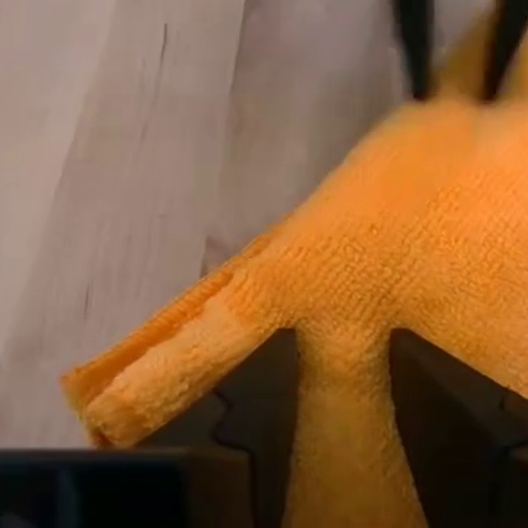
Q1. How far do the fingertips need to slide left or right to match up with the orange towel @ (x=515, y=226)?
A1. Probably 4.2 cm right.

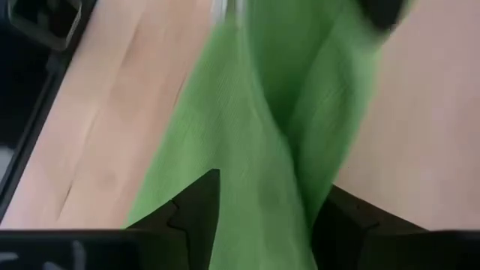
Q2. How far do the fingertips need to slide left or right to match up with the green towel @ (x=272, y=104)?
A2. Probably 1.0 cm right.

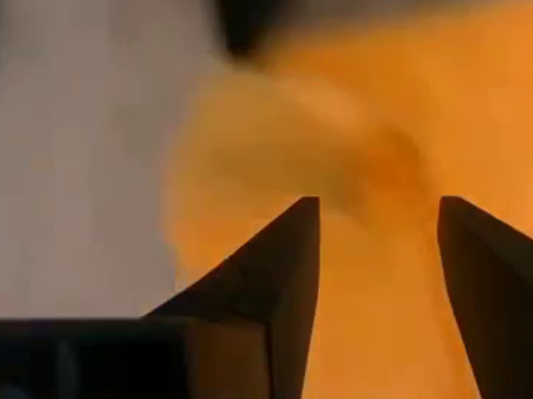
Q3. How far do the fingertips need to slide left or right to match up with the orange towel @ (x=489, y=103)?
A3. Probably 5.2 cm right.

